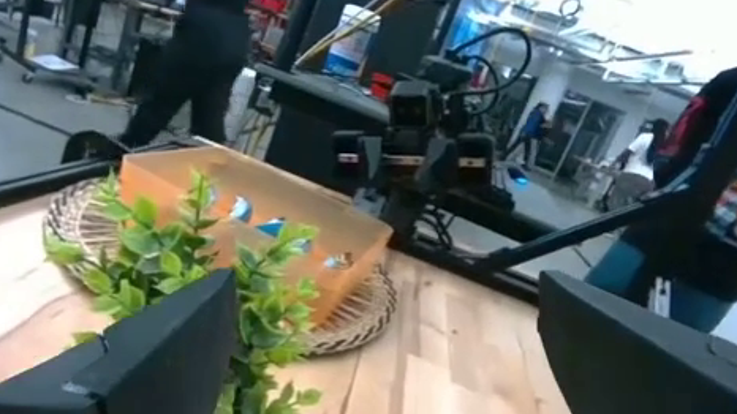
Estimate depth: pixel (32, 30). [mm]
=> 3570 millimetres
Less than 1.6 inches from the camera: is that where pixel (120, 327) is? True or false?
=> False
